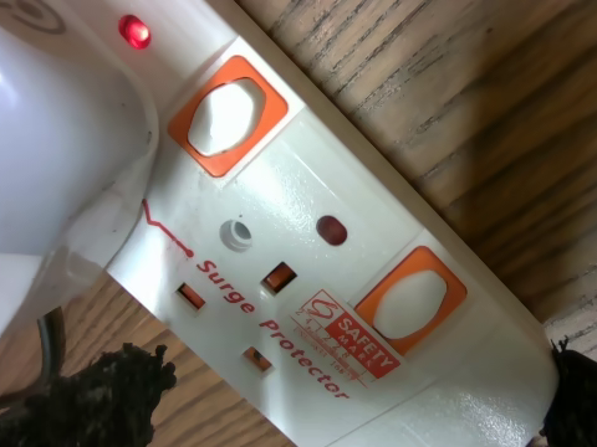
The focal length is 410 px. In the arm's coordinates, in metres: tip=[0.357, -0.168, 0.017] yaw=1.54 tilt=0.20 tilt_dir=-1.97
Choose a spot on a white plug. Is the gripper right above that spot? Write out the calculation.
White plug: pixel (23, 162)
Spot straight below the gripper: (355, 369)
Offset right in the picture ≈ -0.042 m
Offset up in the picture ≈ 0.054 m
Picture right, in the arm's axes = (cos(yaw), sin(yaw)) = (cos(1.54), sin(1.54)) = (0.031, 1.000)
Picture up, in the arm's axes = (-sin(yaw), cos(yaw)) = (-1.000, 0.031)
Move = offset right × picture right + offset up × picture up = -0.042 × (0.031, 1.000) + 0.054 × (-1.000, 0.031) = (-0.055, -0.040) m
New position = tip + move = (0.357, -0.168) + (-0.055, -0.040) = (0.302, -0.208) m
Distance to move = √((-0.055)² + (-0.040)²) = 0.068 m
Lined up (within 0.02 m)? 0.068 ≥ 0.02, so no
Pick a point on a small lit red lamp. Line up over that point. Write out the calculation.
Small lit red lamp: pixel (136, 31)
Spot straight below the gripper: (355, 369)
Offset right in the picture ≈ -0.045 m
Offset up in the picture ≈ 0.073 m
Picture right, in the arm's axes = (cos(yaw), sin(yaw)) = (cos(1.54), sin(1.54)) = (0.031, 1.000)
Picture up, in the arm's axes = (-sin(yaw), cos(yaw)) = (-1.000, 0.031)
Move = offset right × picture right + offset up × picture up = -0.045 × (0.031, 1.000) + 0.073 × (-1.000, 0.031) = (-0.074, -0.043) m
New position = tip + move = (0.357, -0.168) + (-0.074, -0.043) = (0.283, -0.211) m
Distance to move = √((-0.074)² + (-0.043)²) = 0.086 m
Lined up to begin with (within 0.02 m)? 0.086 ≥ 0.02, so no
